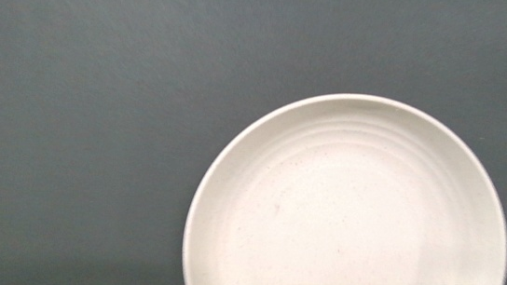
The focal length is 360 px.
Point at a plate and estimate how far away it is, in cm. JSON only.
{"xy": [347, 198], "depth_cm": 24.1}
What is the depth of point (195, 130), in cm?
24.0
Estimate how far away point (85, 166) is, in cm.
24.3
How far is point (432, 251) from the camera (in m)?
0.242
